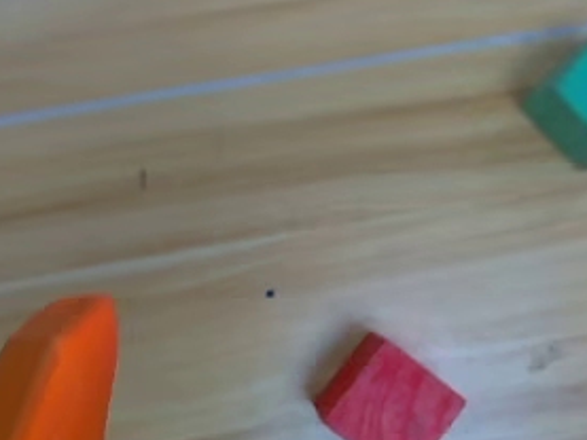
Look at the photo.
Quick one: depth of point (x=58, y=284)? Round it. 13 in
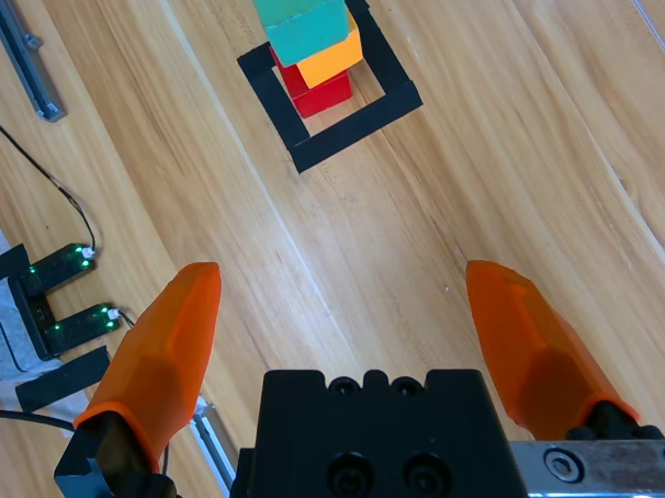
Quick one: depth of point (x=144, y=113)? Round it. 13 in
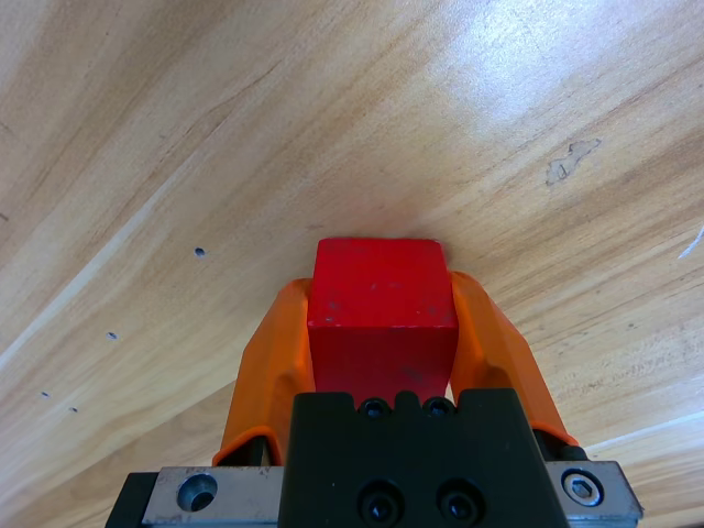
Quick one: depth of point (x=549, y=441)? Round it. 3 in
